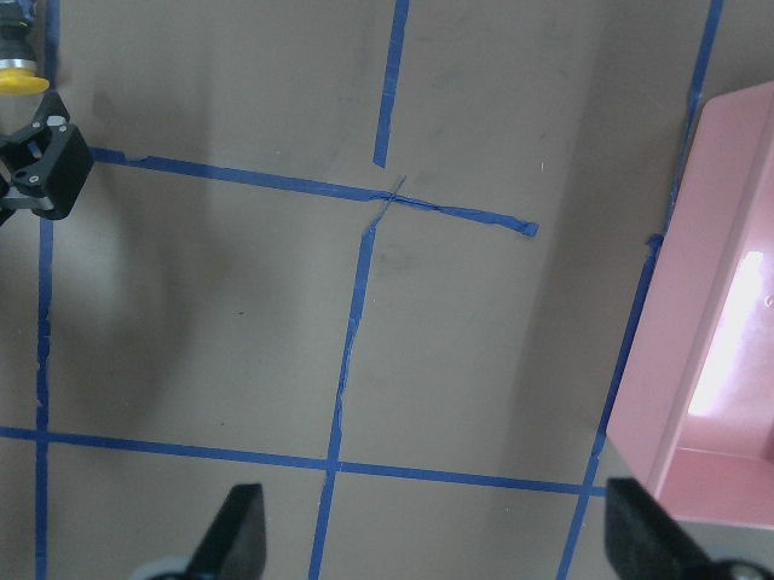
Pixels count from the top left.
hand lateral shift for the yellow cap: 26.1 cm to the left
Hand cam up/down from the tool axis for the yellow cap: up
